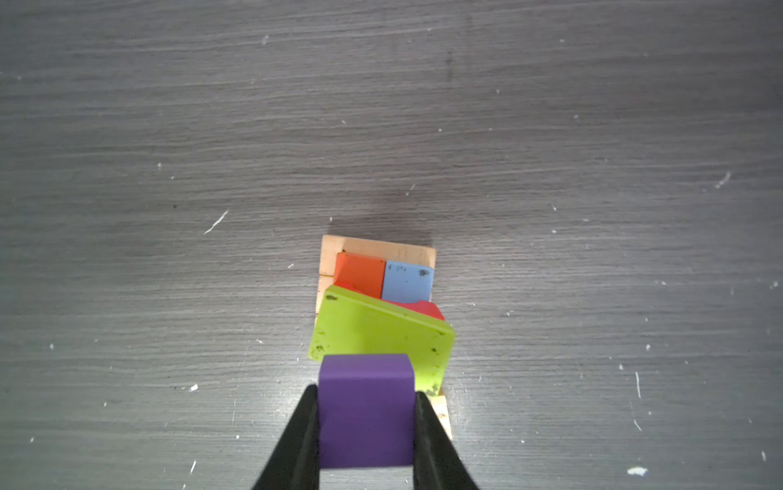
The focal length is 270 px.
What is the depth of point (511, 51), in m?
0.183
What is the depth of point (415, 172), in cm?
18.9
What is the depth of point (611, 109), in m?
0.181
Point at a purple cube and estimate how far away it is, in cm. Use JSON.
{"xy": [365, 385], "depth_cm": 8.5}
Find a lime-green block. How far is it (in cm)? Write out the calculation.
Position in the image: (360, 324)
Opposite edges: (316, 320), (448, 360)
Apparent size = sqrt((448 - 316)^2 + (360 - 320)^2) = 138 px
Physical size: about 6.0 cm
Distance = focal length * physical size / apparent size = 270 * 6.0 / 138 = 11.7 cm
